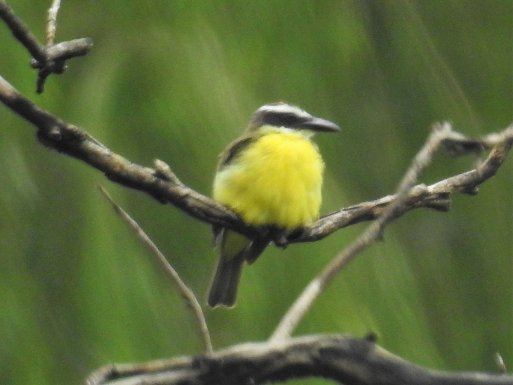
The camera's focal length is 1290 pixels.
width of the thin twig near [363, 238]? Answer in centimetres. Round it. Just the number.
1
distance from camera to the thin twig near [363, 238]? Answer in centimetres. Round it. Just the number.
103
Looking at this picture, how long is the thin twig near [363, 238]? Answer in centimetres. Round it. Just the number.
23
